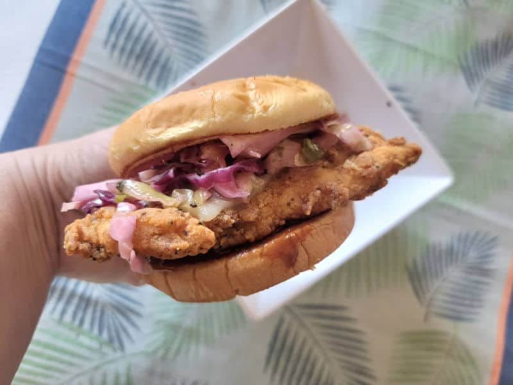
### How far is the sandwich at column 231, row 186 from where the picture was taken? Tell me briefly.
Somewhere near 288 millimetres.

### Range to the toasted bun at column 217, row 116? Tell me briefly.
Close to 271 millimetres.

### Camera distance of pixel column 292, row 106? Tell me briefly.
The depth is 278 millimetres.

